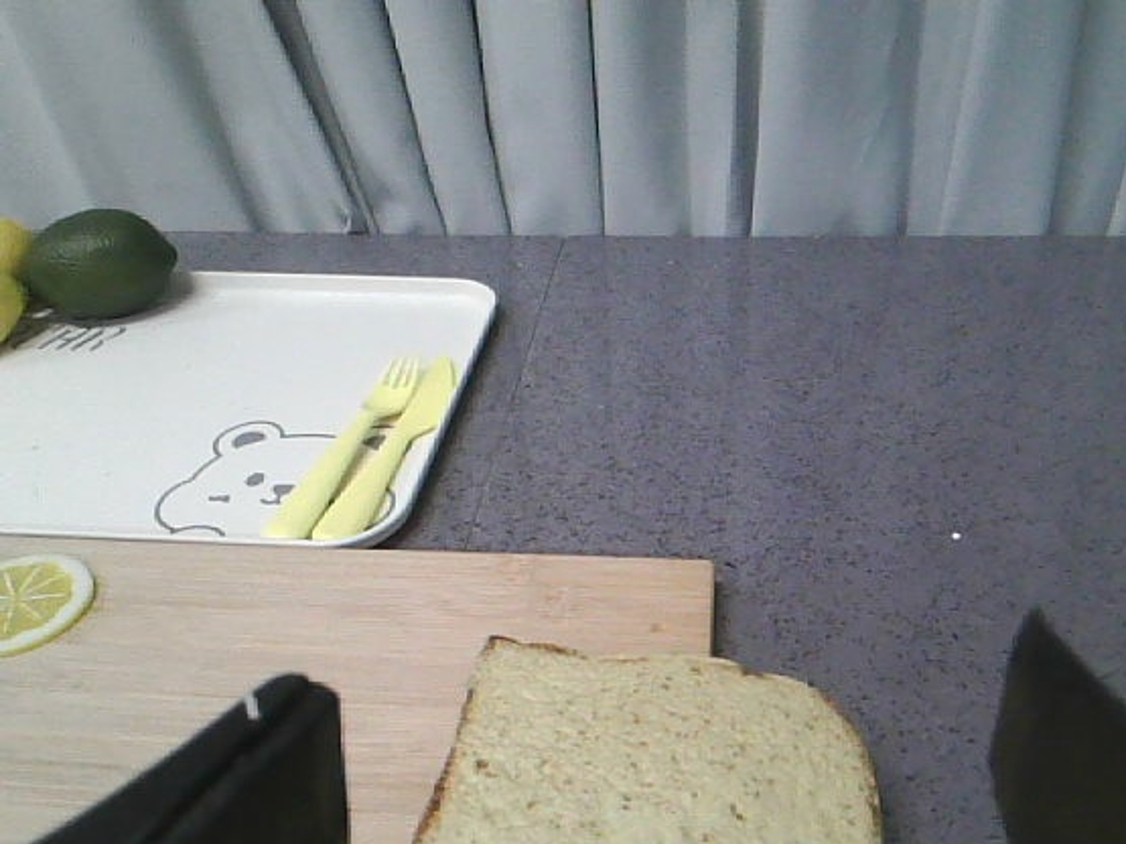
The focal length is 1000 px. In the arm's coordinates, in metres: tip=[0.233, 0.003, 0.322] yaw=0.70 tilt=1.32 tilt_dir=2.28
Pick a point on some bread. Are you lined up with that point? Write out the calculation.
Bread: pixel (650, 814)
Spot straight below the gripper: below the image
Offset right in the image ≈ -0.012 m
Offset up in the image ≈ 0.117 m
Image right, in the arm's axes = (cos(yaw), sin(yaw)) = (cos(0.70), sin(0.70)) = (0.765, 0.644)
Image up, in the arm's axes = (-sin(yaw), cos(yaw)) = (-0.644, 0.765)
Move = offset right * image right + offset up * image up = -0.012 * (0.765, 0.644) + 0.117 * (-0.644, 0.765) = (-0.085, 0.082) m
Goal = tip + move = (0.233, 0.003) + (-0.085, 0.082) = (0.148, 0.085) m
Distance to move = sqrt((-0.085)^2 + 0.082^2) = 0.118 m
Lined up (within 0.02 m)? 0.118 >= 0.02, so no
